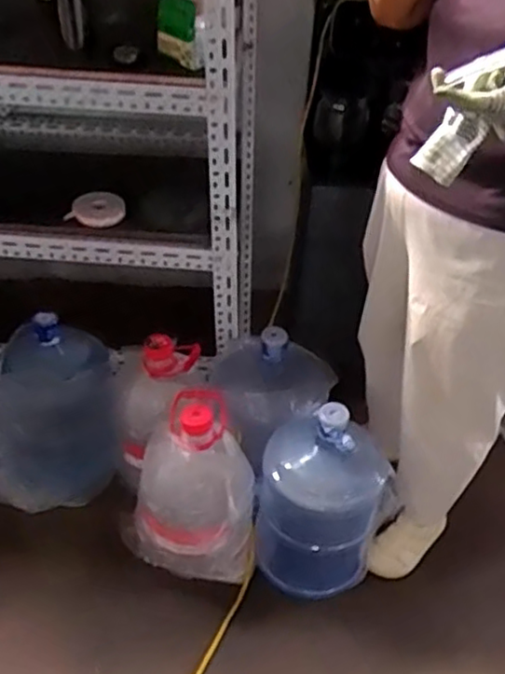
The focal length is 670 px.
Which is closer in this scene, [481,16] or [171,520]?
[481,16]

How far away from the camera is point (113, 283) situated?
2.151 metres

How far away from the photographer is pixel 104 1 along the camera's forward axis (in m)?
1.330

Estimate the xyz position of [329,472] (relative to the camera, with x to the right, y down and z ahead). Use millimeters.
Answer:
(152, 267, 1300)

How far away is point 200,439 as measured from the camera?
1.320m

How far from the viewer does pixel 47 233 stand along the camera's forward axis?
140.5 cm

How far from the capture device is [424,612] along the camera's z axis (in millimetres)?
1447

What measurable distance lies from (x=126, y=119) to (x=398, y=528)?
3.951 feet

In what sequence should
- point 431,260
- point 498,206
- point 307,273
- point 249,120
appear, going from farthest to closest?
1. point 307,273
2. point 249,120
3. point 431,260
4. point 498,206

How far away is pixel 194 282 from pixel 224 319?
2.035ft

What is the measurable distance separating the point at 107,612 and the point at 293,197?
123.3 cm

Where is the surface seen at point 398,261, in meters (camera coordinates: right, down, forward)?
(0.274, -0.140, 1.251)

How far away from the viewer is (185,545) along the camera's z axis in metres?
1.378

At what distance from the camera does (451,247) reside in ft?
3.479

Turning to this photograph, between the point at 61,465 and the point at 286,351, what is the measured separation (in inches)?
23.30

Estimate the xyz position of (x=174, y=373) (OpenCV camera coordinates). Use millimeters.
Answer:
(-170, 81, 1468)

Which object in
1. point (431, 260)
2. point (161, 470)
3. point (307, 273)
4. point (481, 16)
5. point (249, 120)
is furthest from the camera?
point (307, 273)

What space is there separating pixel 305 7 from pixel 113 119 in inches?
31.66

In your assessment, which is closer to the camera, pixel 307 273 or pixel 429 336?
pixel 429 336

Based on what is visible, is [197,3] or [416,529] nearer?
[197,3]

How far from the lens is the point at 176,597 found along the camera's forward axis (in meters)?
1.435

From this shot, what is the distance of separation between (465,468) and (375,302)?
0.411 metres

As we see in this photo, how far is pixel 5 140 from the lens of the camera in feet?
5.814
